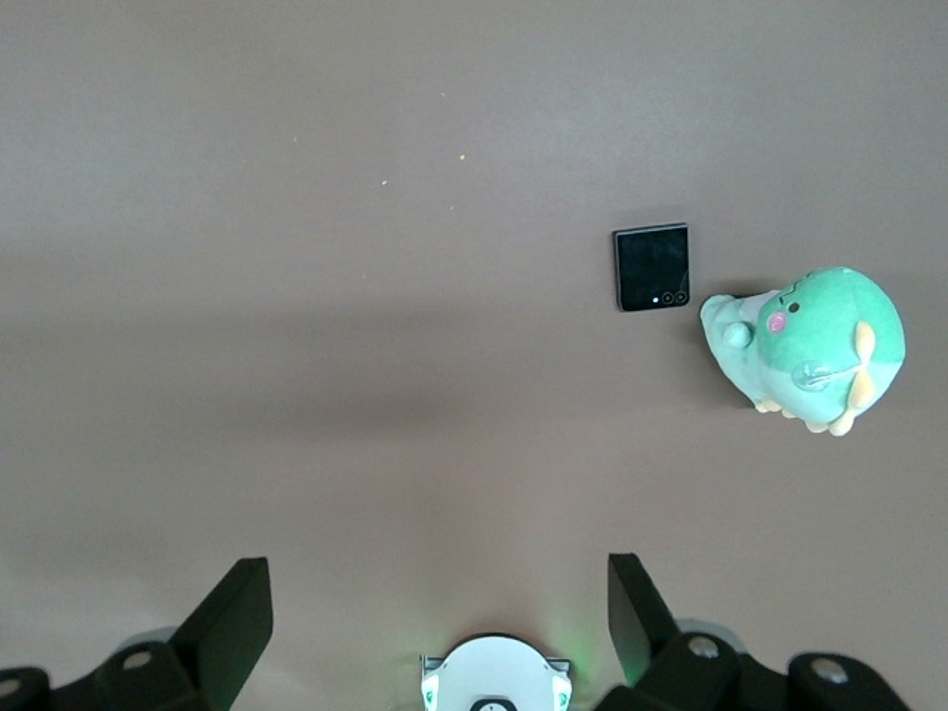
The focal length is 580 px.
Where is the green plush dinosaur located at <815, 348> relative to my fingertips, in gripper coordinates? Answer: 26.7cm to the right; 3.6cm up; 26.7cm forward
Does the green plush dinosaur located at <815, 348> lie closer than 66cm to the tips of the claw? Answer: yes
